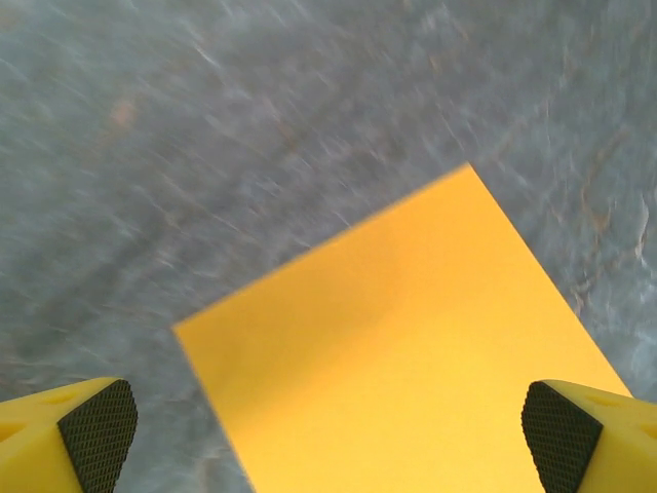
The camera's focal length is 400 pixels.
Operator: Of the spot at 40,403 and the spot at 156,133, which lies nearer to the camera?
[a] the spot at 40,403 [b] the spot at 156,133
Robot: [a]
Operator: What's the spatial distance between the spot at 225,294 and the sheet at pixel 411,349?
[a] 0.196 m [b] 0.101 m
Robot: [b]
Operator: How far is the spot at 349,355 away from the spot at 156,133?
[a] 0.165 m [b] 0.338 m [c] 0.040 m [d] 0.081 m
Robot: [a]
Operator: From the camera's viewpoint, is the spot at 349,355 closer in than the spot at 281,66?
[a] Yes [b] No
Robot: [a]
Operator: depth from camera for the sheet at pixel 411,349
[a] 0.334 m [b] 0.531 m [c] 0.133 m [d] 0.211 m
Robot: [d]
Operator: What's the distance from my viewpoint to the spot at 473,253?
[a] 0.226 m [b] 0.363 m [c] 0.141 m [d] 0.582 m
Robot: [a]
